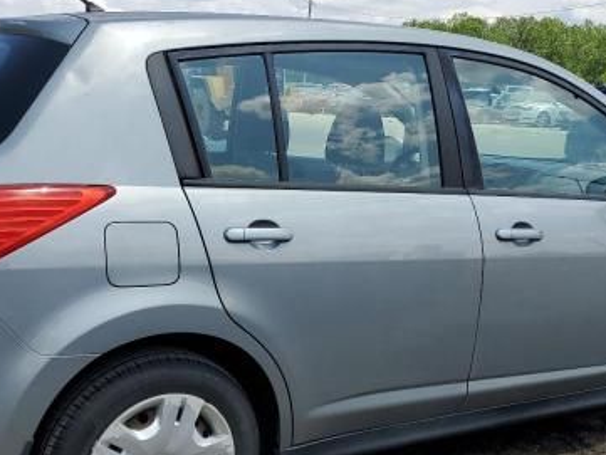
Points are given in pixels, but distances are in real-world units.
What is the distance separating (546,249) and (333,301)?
3.09ft

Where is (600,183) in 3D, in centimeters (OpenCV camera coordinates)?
(119, -17, 385)

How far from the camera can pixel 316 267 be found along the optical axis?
2982mm

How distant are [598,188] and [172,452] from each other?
2.04 metres

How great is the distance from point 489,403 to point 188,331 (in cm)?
136

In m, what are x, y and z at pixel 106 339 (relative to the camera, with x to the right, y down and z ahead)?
(-0.54, 0.31, 2.62)

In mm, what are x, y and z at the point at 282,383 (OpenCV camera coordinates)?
(-64, 492, 3002)

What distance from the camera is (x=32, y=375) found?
2.56 meters

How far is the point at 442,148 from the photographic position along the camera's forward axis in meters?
3.39

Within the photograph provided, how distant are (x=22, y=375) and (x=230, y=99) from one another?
3.45 feet

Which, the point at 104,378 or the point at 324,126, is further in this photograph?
the point at 324,126

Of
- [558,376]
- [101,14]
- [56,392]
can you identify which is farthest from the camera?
[558,376]

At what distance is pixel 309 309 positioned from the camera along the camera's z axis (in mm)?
3000

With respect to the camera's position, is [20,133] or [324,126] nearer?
[20,133]

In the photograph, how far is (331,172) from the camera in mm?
3137

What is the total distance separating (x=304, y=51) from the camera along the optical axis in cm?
318

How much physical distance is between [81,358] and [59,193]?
45 centimetres

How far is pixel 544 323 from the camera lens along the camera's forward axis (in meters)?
3.58

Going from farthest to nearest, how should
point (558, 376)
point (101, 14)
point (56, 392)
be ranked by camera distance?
point (558, 376), point (101, 14), point (56, 392)

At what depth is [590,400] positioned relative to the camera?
12.8ft

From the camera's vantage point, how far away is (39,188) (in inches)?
102

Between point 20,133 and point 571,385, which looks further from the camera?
point 571,385

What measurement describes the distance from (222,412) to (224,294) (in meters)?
0.37
